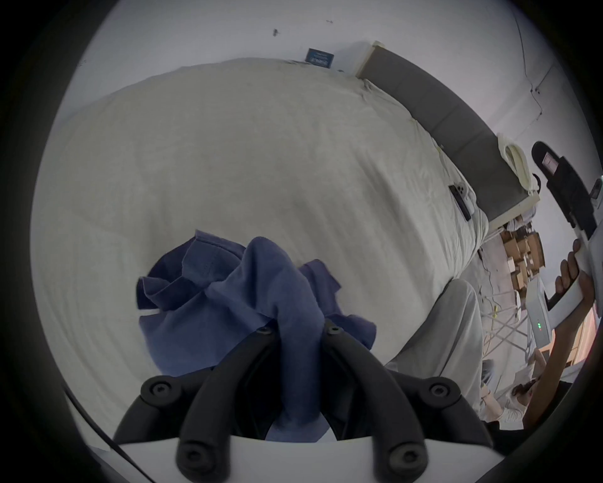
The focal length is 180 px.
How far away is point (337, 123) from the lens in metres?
0.396

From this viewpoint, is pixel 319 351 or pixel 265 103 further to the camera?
pixel 265 103

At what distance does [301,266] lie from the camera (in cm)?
22.6

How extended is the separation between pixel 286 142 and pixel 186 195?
208 millimetres

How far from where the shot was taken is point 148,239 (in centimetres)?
17.3

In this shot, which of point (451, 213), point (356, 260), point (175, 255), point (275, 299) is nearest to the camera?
point (275, 299)

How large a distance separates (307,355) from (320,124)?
0.447 meters

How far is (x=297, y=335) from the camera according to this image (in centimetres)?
8.7

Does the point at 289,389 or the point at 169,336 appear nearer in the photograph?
the point at 289,389

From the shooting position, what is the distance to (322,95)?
0.460 metres

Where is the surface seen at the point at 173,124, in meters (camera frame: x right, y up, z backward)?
(-0.265, 0.243, -0.249)

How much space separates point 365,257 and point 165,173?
344 mm

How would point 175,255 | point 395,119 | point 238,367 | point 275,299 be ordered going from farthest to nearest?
1. point 395,119
2. point 175,255
3. point 275,299
4. point 238,367

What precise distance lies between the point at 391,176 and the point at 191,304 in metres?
0.455

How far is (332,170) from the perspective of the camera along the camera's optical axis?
1.038 ft

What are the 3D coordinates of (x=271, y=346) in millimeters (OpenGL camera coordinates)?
(-15, -52, -78)

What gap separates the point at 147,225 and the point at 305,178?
0.831 feet

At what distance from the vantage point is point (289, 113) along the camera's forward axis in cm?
35.4

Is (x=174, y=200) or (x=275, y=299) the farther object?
(x=174, y=200)

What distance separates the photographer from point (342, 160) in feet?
1.109

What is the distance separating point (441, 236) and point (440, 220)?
0.174 feet

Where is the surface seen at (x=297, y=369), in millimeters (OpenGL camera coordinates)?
(-2, -64, -75)

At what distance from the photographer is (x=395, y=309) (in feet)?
0.855
